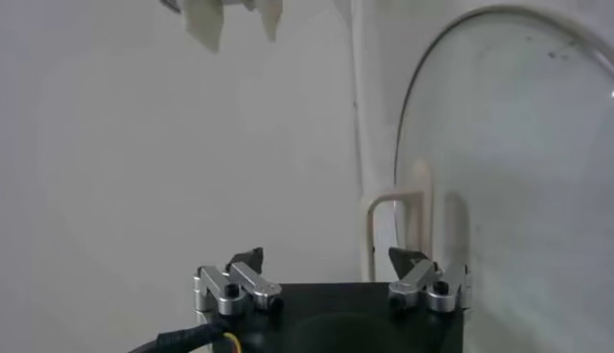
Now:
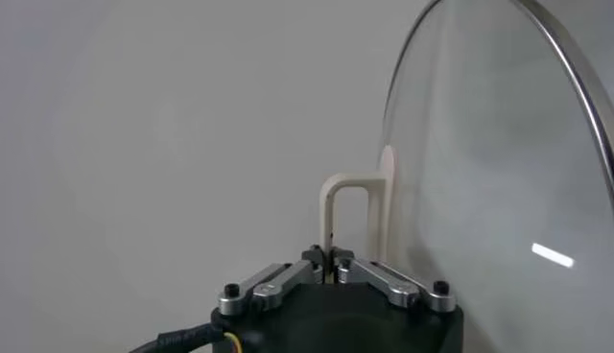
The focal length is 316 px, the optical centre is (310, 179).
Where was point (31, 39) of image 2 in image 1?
out of view
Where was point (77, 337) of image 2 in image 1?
out of view
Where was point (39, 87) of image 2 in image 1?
out of view
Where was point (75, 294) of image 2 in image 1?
out of view
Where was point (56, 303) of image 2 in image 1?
out of view
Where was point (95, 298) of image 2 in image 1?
out of view
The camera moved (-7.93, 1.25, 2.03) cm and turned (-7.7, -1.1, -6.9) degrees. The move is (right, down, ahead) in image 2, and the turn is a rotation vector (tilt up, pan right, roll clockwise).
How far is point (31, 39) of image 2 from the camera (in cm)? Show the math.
Match in image 1: out of view, so can't triangulate
Estimated depth ≈ 49.0 cm
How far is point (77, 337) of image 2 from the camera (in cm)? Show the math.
Match in image 1: out of view, so can't triangulate
Estimated depth ≈ 56.8 cm
